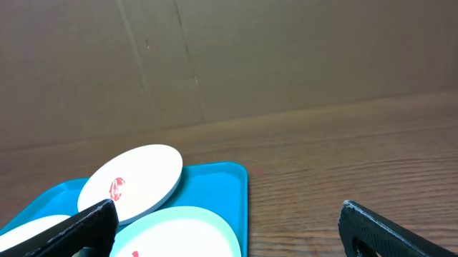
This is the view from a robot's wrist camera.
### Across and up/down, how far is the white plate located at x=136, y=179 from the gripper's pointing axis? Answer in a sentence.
To line the gripper up with the white plate located at x=136, y=179 in its own frame, it should move 6.9 inches left and 8.0 inches down.

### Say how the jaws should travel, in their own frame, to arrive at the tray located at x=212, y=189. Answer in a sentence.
The TCP reaches the tray located at x=212, y=189 after a tool-frame translation of 1.0 inches left, 7.2 inches down and 9.3 inches forward.

